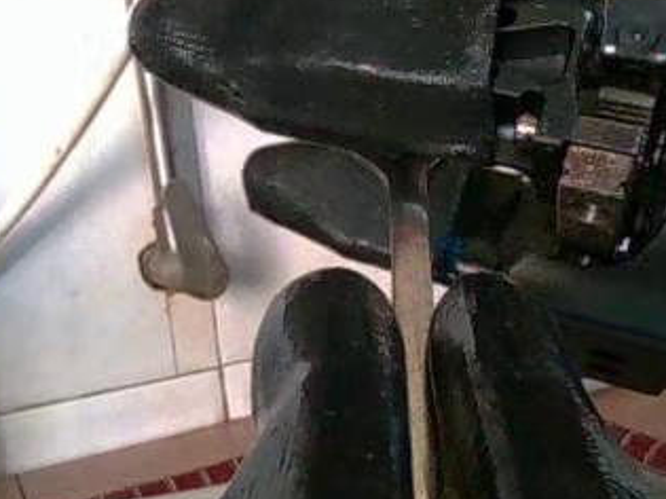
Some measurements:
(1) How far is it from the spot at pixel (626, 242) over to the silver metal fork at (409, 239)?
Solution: Just about 3.0 cm.
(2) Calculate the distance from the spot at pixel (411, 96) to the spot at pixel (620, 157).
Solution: Approximately 3.0 cm.
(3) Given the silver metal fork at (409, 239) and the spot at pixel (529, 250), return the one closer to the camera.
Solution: The silver metal fork at (409, 239), it seems.
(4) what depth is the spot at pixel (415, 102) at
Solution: Close to 12.0 cm.
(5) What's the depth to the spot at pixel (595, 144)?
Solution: Approximately 11.3 cm.
